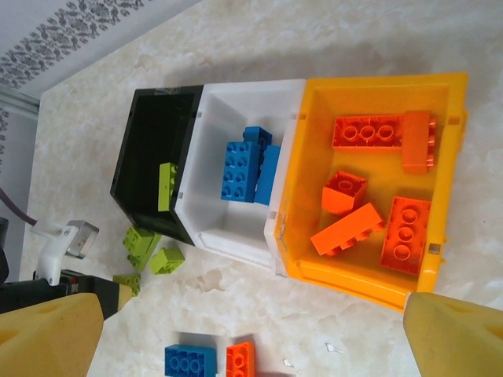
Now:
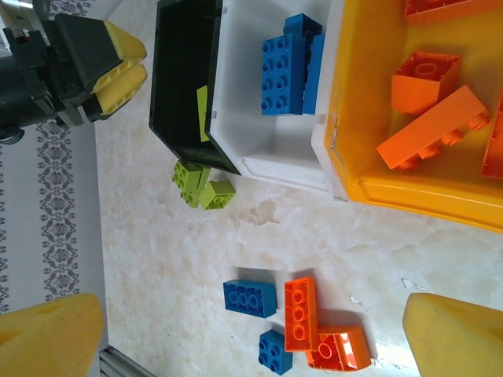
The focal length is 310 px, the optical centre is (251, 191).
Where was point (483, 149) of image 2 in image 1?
[381, 246]
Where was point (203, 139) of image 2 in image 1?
[160, 209]
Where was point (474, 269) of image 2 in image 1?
[377, 335]
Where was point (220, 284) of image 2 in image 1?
[160, 349]
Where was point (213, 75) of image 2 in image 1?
[183, 163]
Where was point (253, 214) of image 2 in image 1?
[200, 281]
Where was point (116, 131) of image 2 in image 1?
[58, 184]
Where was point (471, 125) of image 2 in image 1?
[374, 229]
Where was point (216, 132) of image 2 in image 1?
[180, 210]
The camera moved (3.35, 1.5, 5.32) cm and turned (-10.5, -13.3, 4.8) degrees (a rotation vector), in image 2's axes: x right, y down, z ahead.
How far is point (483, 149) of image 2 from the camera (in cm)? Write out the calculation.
Same point in image 1: (381, 246)
Lens distortion: small
With the camera's turn undone = (381, 246) rotated by (10.5, 13.3, -4.8) degrees = (477, 176)
Shift in y = 176 − 149 = 27 px
Pixels from centre = 176 − 191 = -15 px
Depth = (focal length × move down − pixels from centre × move ahead) ÷ shift = (310 × 1.5 − (-15) × 5.32) ÷ 27 = (465 − (-79.8)) ÷ 27 = 544.8 ÷ 27 = 20.2 cm
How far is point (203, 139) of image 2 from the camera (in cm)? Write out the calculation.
Same point in image 1: (160, 209)
Lens distortion: small
With the camera's turn undone = (160, 209) rotated by (10.5, 13.3, -4.8) degrees = (234, 157)
Shift in x = 234 − 203 = 31 px
Pixels from centre = 234 − 251 = -17 px
Depth = (focal length × move right − pixels from centre × move ahead) ÷ shift = (310 × 3.35 − (-17) × 5.32) ÷ 31 = (1038.5 − (-90.44)) ÷ 31 = 1128.94 ÷ 31 = 36.4 cm
